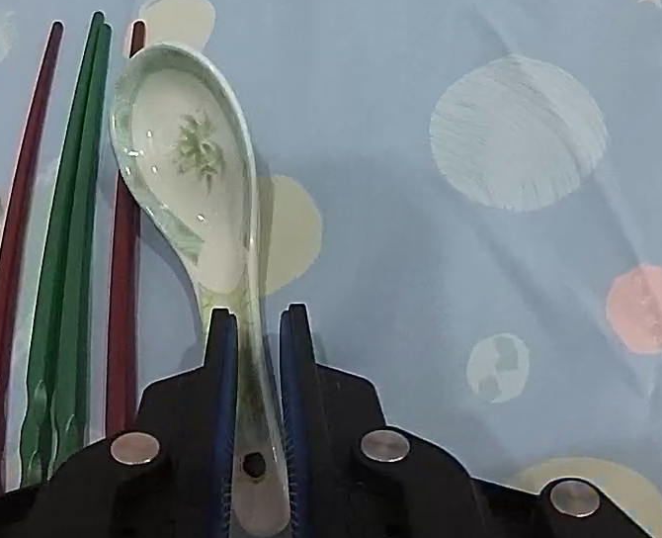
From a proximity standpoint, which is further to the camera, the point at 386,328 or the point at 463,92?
the point at 463,92

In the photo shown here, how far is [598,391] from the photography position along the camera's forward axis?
117 millimetres

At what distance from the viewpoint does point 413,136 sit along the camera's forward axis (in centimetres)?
15.3

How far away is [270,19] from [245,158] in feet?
0.215

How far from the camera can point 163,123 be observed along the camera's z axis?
15.4 centimetres

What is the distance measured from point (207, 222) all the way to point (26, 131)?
0.085 metres

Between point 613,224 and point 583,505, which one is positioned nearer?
point 583,505

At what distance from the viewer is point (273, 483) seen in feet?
0.395

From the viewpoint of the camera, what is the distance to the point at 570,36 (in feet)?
0.518

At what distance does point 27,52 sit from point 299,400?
0.189m

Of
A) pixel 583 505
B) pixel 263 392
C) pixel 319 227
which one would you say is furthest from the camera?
pixel 319 227

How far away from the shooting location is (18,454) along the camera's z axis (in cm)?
13.4

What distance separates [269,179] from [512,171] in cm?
6.2

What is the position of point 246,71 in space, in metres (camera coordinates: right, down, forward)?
(-0.025, -0.059, 0.175)

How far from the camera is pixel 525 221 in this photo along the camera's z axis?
137 mm

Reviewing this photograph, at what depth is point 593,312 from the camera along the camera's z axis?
12.4 cm

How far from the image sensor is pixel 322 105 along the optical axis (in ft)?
0.537

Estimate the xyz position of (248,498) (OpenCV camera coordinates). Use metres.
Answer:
(-0.016, 0.048, 0.120)

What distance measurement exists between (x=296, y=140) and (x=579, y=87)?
0.078 meters

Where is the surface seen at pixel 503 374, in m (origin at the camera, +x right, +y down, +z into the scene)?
(0.036, 0.022, 0.123)

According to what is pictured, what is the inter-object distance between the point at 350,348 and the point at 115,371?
5.6 cm

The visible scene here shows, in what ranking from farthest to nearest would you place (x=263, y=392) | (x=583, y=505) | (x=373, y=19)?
(x=373, y=19), (x=263, y=392), (x=583, y=505)

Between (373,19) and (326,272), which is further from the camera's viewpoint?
(373,19)
